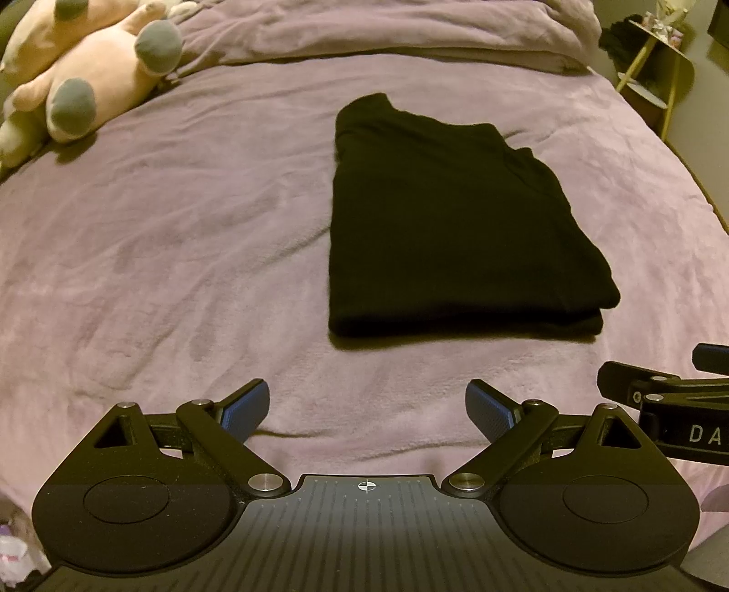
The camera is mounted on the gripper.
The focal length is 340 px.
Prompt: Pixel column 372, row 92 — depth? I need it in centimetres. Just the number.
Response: 42.7

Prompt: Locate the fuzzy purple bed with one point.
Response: column 160, row 228

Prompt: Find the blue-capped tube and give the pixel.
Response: not in the image

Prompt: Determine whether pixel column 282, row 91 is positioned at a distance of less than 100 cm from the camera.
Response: yes

